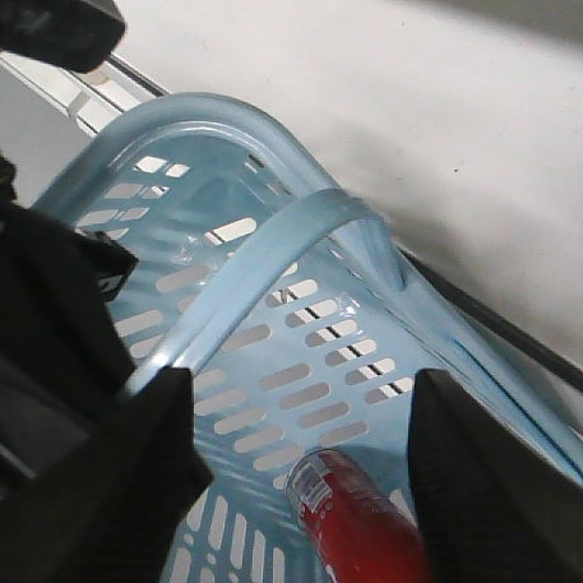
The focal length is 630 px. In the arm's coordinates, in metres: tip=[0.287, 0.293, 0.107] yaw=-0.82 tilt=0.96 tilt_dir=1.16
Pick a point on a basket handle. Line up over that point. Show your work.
Basket handle: at (292, 231)
Going straight down, the gripper lands at: (496, 504)
Gap right in the picture ≈ -0.002 m
Gap up in the picture ≈ 0.040 m
Picture right, in the arm's axes = (cos(yaw), sin(yaw)) = (cos(-0.82), sin(-0.82)) = (0.682, -0.731)
Picture up, in the arm's axes = (-sin(yaw), cos(yaw)) = (0.731, 0.682)
Move = gap right * picture right + gap up * picture up = -0.002 * (0.682, -0.731) + 0.040 * (0.731, 0.682) = (0.028, 0.029) m
Target = tip + move = (0.287, 0.293) + (0.028, 0.029) = (0.315, 0.322) m
Distance to move = sqrt(0.028^2 + 0.029^2) = 0.040 m
Lined up before moving (within 0.02 m)? 0.040 >= 0.02, so no
